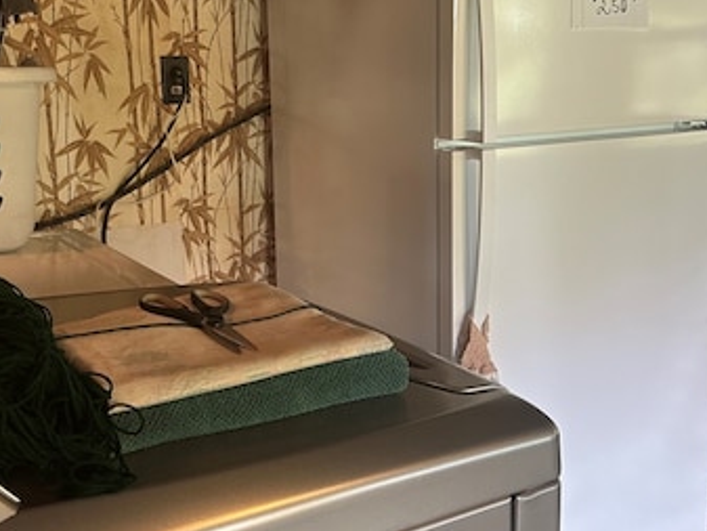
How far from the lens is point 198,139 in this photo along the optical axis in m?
2.24

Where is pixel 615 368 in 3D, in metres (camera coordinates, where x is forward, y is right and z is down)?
(1.98, 0.55, 0.21)

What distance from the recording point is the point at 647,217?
6.37 ft

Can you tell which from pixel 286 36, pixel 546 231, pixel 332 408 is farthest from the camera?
pixel 286 36

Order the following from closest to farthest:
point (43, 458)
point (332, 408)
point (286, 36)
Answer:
point (43, 458), point (332, 408), point (286, 36)

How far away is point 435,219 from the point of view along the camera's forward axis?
174cm

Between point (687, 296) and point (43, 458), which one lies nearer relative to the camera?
point (43, 458)

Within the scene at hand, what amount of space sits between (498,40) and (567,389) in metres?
0.72

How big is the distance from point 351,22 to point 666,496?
4.10ft

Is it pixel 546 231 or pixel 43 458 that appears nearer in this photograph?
pixel 43 458

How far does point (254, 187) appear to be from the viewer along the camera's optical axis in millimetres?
2342

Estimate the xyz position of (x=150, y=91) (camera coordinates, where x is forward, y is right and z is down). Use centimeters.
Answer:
(216, -46, -40)

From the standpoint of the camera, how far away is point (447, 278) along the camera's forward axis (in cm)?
172

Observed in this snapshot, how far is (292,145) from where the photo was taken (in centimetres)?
221

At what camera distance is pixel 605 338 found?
195 cm

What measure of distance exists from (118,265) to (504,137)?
71 centimetres

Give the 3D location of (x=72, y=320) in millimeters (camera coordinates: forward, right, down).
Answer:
(1088, -316, 61)

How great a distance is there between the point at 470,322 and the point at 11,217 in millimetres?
800

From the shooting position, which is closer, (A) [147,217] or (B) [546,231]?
(B) [546,231]

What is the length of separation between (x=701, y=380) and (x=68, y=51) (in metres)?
1.57

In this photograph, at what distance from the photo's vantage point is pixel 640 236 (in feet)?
6.38

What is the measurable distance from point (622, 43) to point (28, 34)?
1.21m

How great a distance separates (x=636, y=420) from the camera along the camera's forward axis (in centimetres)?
204
